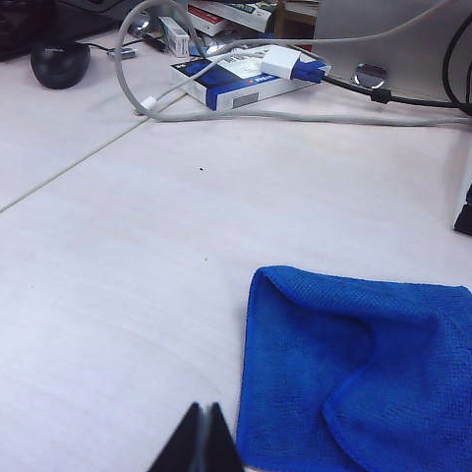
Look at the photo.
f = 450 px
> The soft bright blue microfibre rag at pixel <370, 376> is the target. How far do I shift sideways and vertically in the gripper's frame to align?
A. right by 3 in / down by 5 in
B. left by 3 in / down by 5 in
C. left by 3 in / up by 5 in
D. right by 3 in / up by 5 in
A. right by 3 in / down by 5 in
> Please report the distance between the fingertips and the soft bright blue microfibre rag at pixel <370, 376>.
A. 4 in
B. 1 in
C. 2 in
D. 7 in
D. 7 in
